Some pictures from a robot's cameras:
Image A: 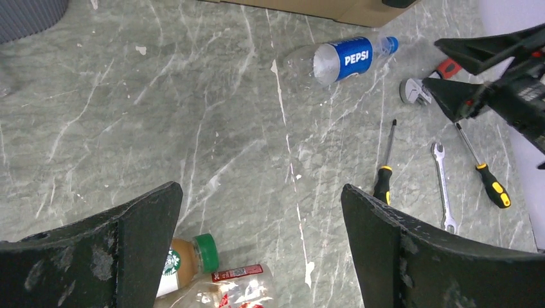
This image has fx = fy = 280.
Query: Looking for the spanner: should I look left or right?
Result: right
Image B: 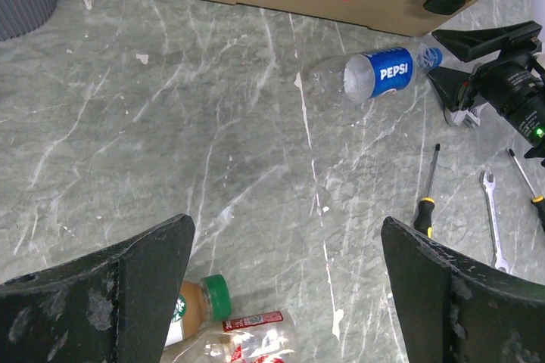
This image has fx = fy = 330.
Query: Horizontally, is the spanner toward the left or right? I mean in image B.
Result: right
